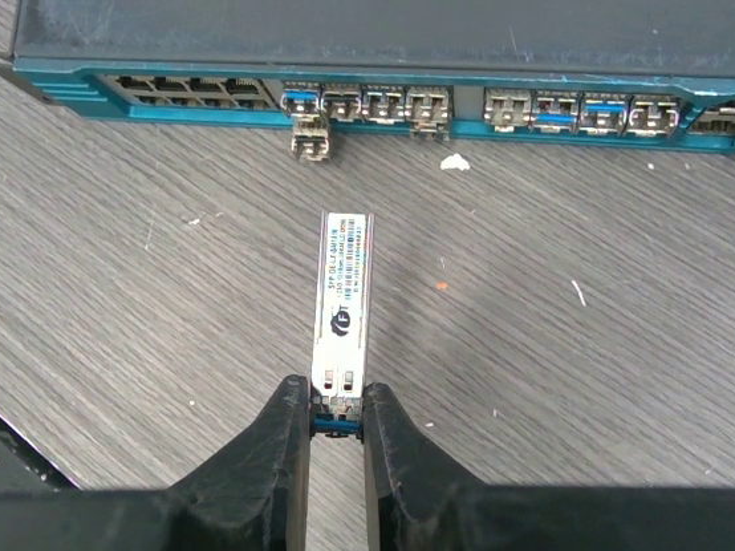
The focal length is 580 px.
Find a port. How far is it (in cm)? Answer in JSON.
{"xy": [507, 112], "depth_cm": 18.0}
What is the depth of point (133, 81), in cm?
21.3
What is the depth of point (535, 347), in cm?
20.2
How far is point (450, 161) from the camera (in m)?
0.213
